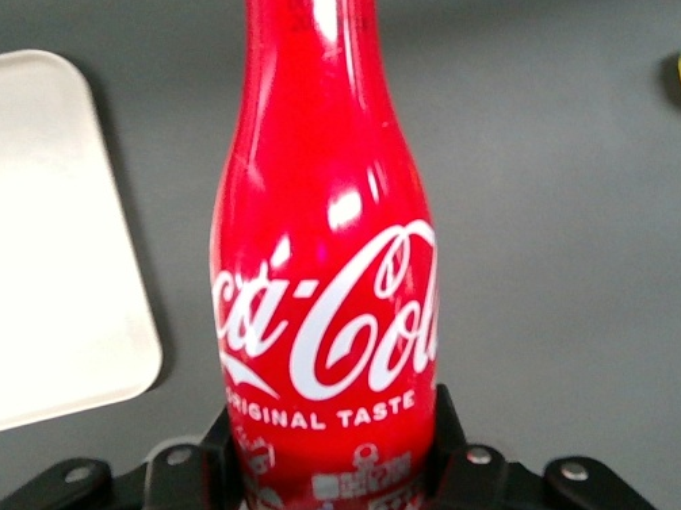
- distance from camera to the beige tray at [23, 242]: 0.41 meters
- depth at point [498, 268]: 0.43 meters
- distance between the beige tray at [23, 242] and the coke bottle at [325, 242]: 0.39 meters
